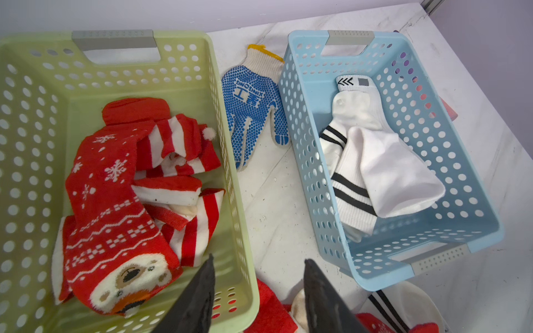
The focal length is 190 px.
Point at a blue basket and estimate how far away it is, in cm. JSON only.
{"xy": [461, 222], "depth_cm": 25.5}
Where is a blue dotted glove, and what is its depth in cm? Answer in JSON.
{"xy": [252, 98], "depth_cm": 30.5}
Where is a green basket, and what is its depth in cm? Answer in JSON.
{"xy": [56, 89], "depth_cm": 23.6}
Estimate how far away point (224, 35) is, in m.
0.340
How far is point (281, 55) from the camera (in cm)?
34.9
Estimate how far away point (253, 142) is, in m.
0.279
